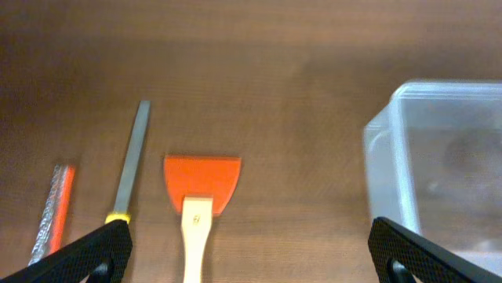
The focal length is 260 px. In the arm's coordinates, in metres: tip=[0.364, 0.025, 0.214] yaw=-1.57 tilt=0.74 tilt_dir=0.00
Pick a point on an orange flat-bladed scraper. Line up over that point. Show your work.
Orange flat-bladed scraper: at (201, 177)
Going straight down, the gripper lands at: (250, 222)
Gap right in the image: about -0.061 m
Gap up in the image: about 0.052 m
Image right, in the arm's axes = (cos(yaw), sin(yaw)) = (cos(-1.57), sin(-1.57)) = (0.001, -1.000)
Image up, in the arm's axes = (-sin(yaw), cos(yaw)) = (1.000, 0.001)
Move = gap right * image right + gap up * image up = -0.061 * (0.001, -1.000) + 0.052 * (1.000, 0.001) = (0.052, 0.061) m
Goal = tip + move = (0.364, 0.025) + (0.052, 0.061) = (0.416, 0.086) m
Distance to move = sqrt(0.052^2 + 0.061^2) = 0.080 m
Lined up before moving (within 0.02 m)? 0.080 >= 0.02, so no
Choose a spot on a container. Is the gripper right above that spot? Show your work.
Container: at (433, 134)
Going straight down, the gripper lands at: (250, 222)
Gap right in the image: about 0.250 m
Gap up in the image: about 0.115 m
Image right, in the arm's axes = (cos(yaw), sin(yaw)) = (cos(-1.57), sin(-1.57)) = (0.001, -1.000)
Image up, in the arm's axes = (-sin(yaw), cos(yaw)) = (1.000, 0.001)
Move = gap right * image right + gap up * image up = 0.250 * (0.001, -1.000) + 0.115 * (1.000, 0.001) = (0.115, -0.250) m
Goal = tip + move = (0.364, 0.025) + (0.115, -0.250) = (0.479, -0.225) m
Distance to move = sqrt(0.115^2 + (-0.250)^2) = 0.275 m
Lined up (within 0.02 m)? 0.275 >= 0.02, so no
